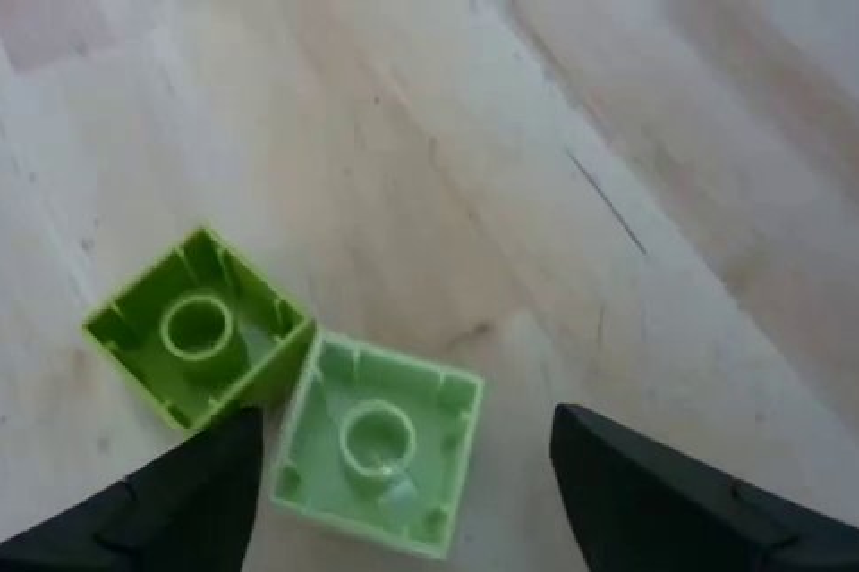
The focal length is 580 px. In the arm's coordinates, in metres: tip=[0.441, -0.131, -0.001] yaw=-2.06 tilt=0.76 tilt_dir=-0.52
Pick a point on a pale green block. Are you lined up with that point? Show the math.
Pale green block: pixel (374, 442)
Going straight down, the gripper lands at: (412, 428)
Error right in the picture ≈ -0.007 m
Error up in the picture ≈ -0.005 m
Picture right, in the arm's axes = (cos(yaw), sin(yaw)) = (cos(-2.06), sin(-2.06)) = (-0.470, -0.883)
Picture up, in the arm's axes = (-sin(yaw), cos(yaw)) = (0.883, -0.470)
Move = error right * picture right + error up * picture up = -0.007 * (-0.470, -0.883) + (-0.005) * (0.883, -0.470) = (-0.001, 0.009) m
Target = tip + move = (0.441, -0.131) + (-0.001, 0.009) = (0.440, -0.122) m
Distance to move = sqrt((-0.001)^2 + 0.009^2) = 0.009 m
Lined up (within 0.02 m)? 0.009 < 0.02, so yes
